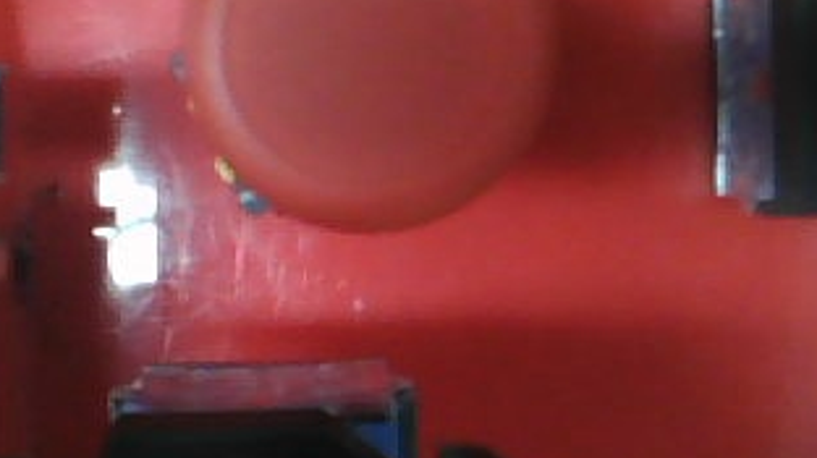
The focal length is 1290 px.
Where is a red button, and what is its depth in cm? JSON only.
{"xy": [373, 17], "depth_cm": 12.8}
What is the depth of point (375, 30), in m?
0.128
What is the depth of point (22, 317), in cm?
20.5
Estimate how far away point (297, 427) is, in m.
0.119
